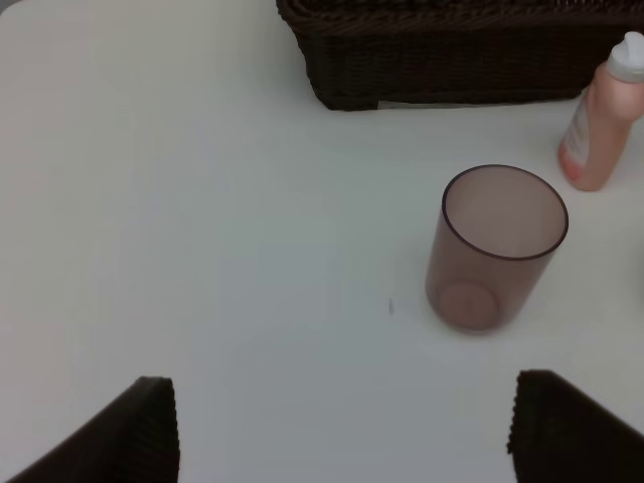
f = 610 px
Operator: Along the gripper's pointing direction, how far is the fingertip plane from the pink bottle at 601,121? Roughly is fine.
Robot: 33 cm
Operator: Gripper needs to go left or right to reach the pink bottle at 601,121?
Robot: right
